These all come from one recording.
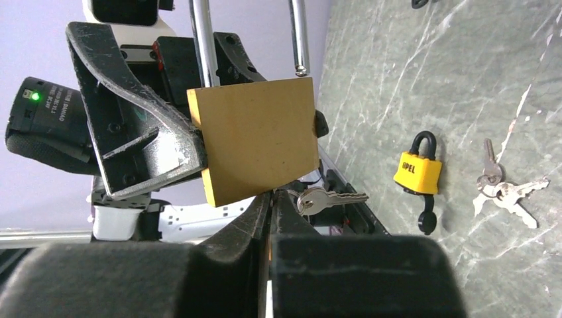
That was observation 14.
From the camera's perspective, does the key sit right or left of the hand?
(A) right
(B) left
A
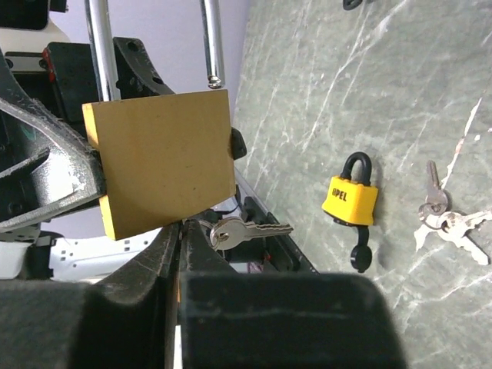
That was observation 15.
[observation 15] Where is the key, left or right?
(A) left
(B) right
B
